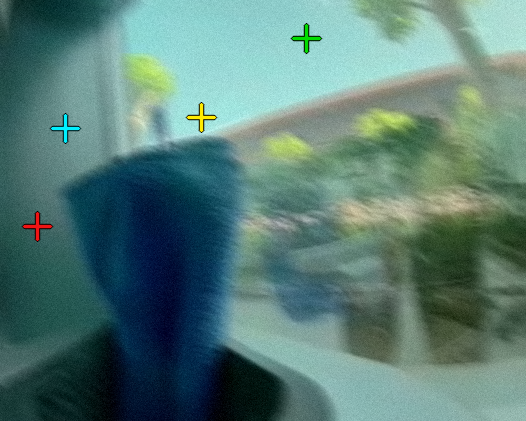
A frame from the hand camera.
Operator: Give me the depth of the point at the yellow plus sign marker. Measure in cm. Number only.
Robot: 20.6
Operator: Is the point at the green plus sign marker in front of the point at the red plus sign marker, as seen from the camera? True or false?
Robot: false
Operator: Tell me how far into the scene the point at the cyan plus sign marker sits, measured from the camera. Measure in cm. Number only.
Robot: 15.4
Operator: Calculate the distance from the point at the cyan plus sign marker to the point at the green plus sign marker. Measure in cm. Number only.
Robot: 21.2
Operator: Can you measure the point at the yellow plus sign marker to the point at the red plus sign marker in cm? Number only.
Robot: 16.8
